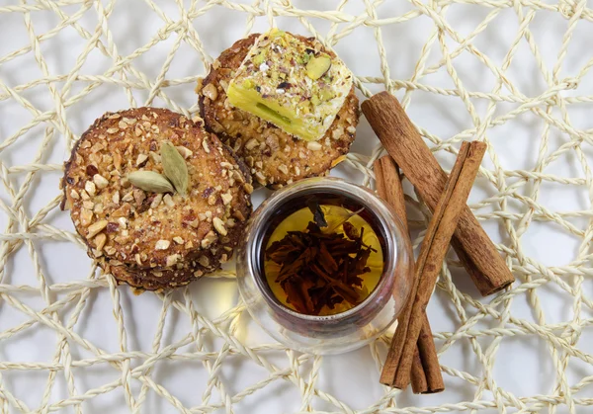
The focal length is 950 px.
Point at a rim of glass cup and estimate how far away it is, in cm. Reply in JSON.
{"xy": [342, 191], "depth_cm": 30.8}
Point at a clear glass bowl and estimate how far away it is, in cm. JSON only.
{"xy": [342, 322], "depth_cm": 29.2}
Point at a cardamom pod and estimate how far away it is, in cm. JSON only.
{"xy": [175, 167], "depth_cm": 30.6}
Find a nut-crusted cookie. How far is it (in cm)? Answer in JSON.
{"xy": [150, 212], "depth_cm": 31.1}
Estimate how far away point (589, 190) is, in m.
0.347
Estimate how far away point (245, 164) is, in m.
0.330
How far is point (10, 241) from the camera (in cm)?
34.5
